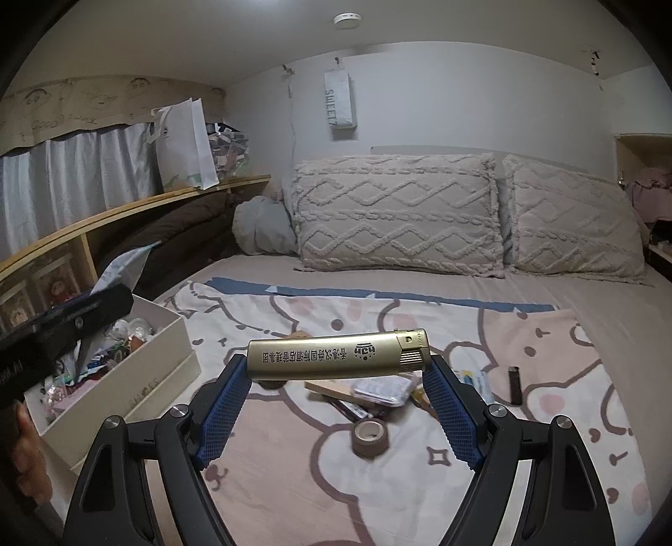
Find the depth of the tape roll located at column 371, row 436. Around 0.244 meters
What is the depth value of the gold lighter located at column 338, row 355? Around 0.106 meters
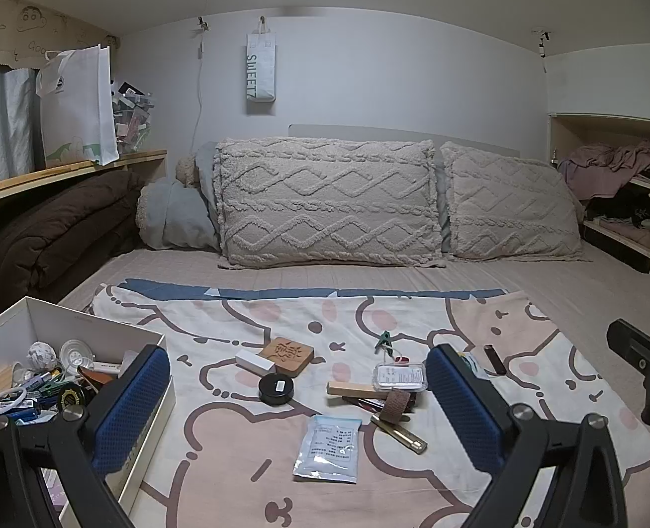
Find the depth of the white box located at column 49, row 316. Around 0.299 meters
What is the depth value of the cartoon blanket located at column 398, row 504? Around 0.232 meters
